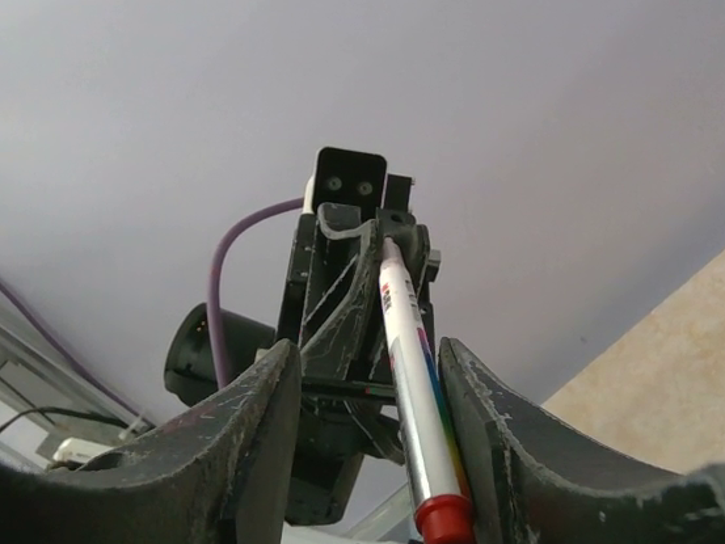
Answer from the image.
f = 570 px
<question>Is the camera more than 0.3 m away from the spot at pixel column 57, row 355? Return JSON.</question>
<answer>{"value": true}</answer>
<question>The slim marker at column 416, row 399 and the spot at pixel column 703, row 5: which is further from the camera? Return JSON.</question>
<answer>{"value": "spot at pixel column 703, row 5"}</answer>
